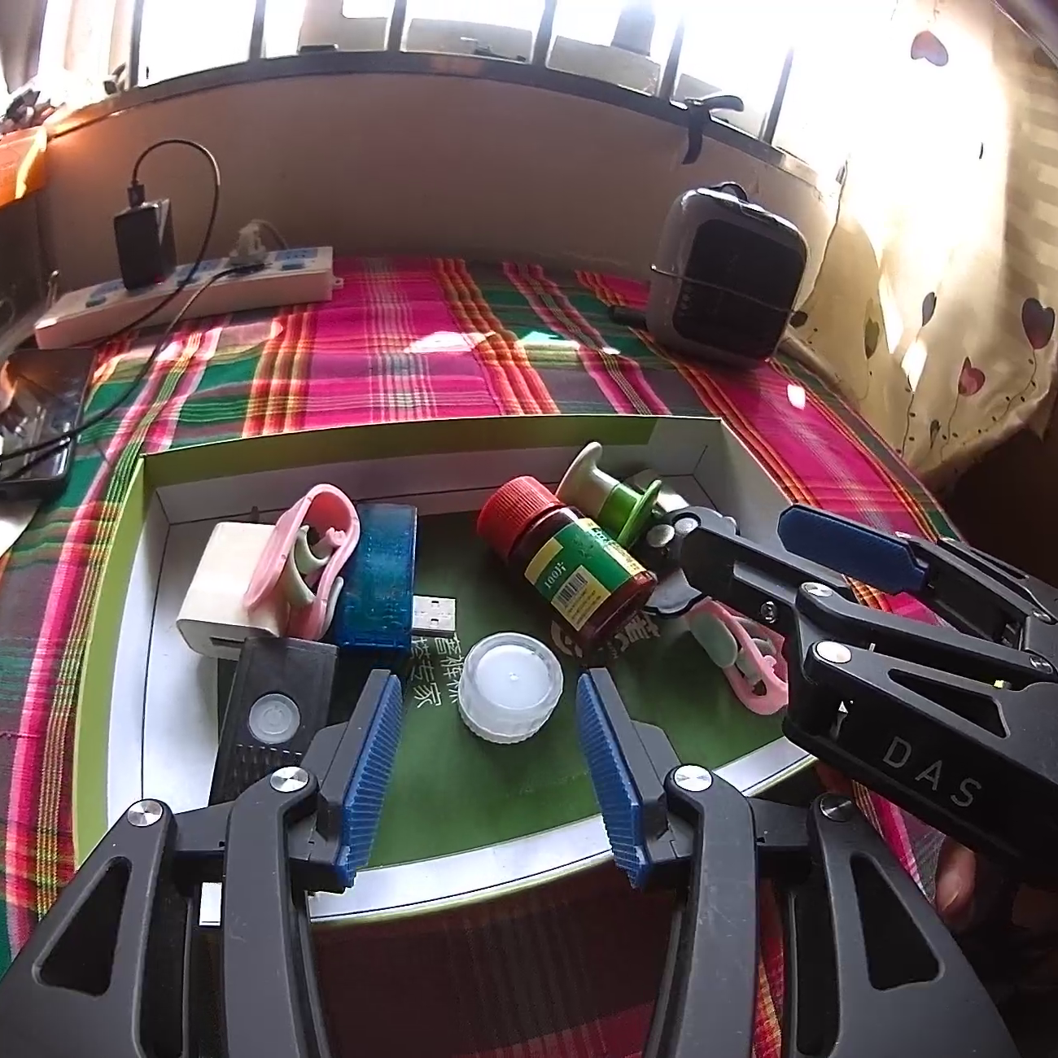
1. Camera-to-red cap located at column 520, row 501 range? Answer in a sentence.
The red cap located at column 520, row 501 sits about 160 mm away.
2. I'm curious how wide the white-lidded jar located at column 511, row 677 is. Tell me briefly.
Somewhere near 27 mm.
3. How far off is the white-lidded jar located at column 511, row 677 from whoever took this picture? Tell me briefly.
Depth: 131 mm.
